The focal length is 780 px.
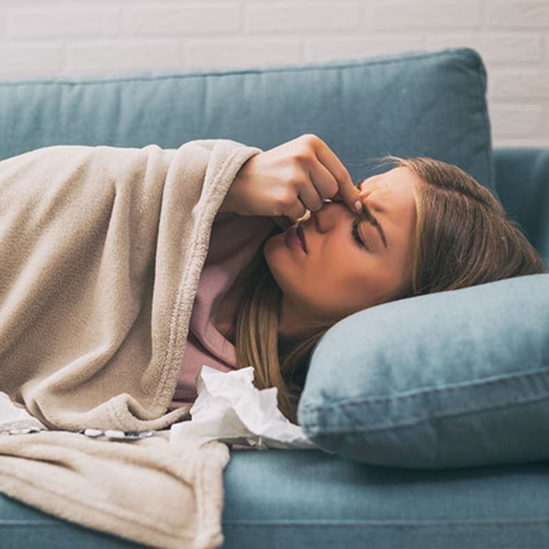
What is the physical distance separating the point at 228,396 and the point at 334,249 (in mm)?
283

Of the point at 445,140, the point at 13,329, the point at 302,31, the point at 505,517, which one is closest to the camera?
the point at 505,517

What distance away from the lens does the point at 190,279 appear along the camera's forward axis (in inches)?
43.5

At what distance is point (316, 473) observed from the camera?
34.4 inches

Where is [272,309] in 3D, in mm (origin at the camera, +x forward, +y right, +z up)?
(1247, -3, -56)

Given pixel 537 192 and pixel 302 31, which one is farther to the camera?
pixel 302 31

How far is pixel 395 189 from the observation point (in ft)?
3.81

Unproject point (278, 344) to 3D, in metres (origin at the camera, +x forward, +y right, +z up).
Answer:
(1.28, 0.01, -0.12)

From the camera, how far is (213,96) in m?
1.55

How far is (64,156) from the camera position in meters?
1.21

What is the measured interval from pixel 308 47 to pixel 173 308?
44.3 inches

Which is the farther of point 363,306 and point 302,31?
point 302,31

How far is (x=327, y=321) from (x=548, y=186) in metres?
0.66

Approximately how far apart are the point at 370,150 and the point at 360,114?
3.1 inches

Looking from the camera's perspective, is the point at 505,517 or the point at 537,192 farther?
the point at 537,192

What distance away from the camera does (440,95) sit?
1.51 meters

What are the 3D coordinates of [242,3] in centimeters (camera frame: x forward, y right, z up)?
(200, -8, 70)

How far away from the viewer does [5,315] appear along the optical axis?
1132mm

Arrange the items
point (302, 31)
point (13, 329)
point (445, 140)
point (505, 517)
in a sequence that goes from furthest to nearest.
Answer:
point (302, 31) > point (445, 140) > point (13, 329) > point (505, 517)

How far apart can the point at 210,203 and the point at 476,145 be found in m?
0.65

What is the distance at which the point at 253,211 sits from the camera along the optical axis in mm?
1150

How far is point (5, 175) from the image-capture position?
1.21 meters

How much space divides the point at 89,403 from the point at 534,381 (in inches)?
24.3
